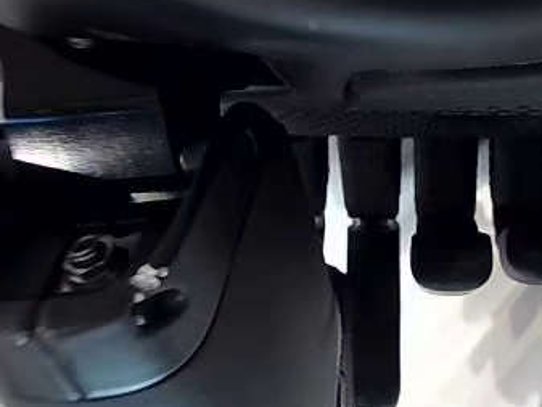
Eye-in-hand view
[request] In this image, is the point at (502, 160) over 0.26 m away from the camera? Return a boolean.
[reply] False
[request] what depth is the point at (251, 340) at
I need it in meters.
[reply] Roughly 0.063 m
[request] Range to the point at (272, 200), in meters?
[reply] Roughly 0.067 m
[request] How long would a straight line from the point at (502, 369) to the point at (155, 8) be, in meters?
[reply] Roughly 0.154 m
